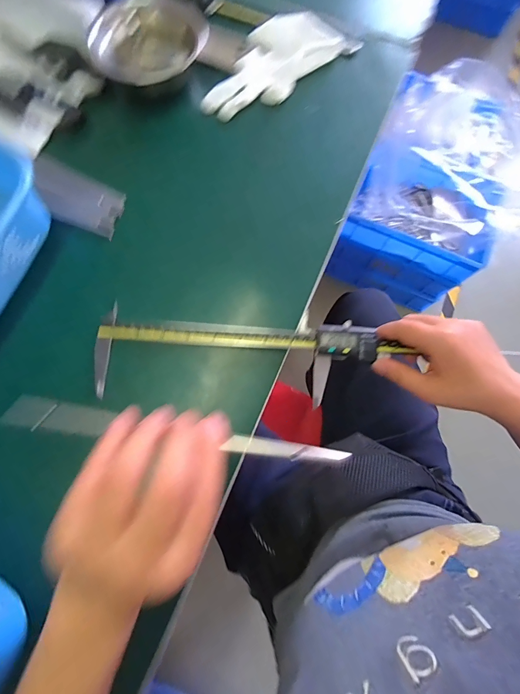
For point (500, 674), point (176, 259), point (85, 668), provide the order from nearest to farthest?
1. point (500, 674)
2. point (85, 668)
3. point (176, 259)

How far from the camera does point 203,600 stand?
80.7cm

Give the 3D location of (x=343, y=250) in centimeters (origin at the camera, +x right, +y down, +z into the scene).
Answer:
(25.7, -29.9, 102.5)

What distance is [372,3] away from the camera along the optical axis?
1.474 meters

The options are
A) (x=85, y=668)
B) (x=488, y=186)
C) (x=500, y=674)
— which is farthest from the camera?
(x=488, y=186)

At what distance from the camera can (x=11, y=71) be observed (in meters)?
0.392

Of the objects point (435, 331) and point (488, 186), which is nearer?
point (435, 331)

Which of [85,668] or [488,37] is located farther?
[488,37]

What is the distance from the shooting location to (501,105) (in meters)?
1.119

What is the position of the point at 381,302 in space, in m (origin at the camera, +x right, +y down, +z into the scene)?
(0.206, -0.075, 0.561)

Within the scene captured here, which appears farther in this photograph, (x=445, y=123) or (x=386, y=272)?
(x=445, y=123)

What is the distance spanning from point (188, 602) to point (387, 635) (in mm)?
800

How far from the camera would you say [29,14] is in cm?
42.0

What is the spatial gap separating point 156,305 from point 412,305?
89.3 centimetres

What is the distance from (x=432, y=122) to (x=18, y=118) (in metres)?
1.209

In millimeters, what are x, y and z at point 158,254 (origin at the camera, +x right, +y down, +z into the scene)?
(-130, -119, 426)

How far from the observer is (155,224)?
1.385 feet

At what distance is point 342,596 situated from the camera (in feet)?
0.720

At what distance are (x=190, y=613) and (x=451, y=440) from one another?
28.67 inches

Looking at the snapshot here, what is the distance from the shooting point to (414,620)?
193mm

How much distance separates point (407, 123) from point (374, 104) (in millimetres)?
486

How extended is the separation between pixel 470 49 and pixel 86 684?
204.7cm

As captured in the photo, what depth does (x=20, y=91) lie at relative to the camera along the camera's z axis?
0.388 metres
